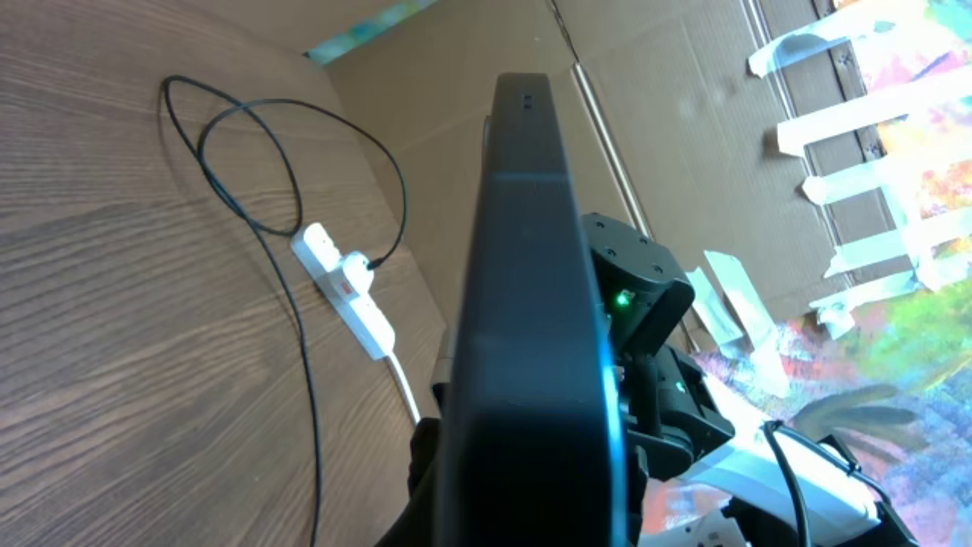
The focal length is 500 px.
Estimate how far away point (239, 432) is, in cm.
43.1
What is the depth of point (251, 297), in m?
0.51
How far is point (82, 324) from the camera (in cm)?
34.2
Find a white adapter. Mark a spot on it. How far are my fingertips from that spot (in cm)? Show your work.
Where the fingertips would meet: at (482, 449), depth ≈ 9.5 cm
White adapter: at (342, 275), depth ≈ 62.4 cm
Ahead = object depth − fingertip depth = 62.4 − 9.5 = 52.9 cm
Right of the fingertips ≈ -18.2 cm
Down from the fingertips ≈ -3.2 cm
Straight-line distance = √(ahead² + right² + down²) = √(52.9² + (-18.2)² + (-3.2)²) = 56.0 cm
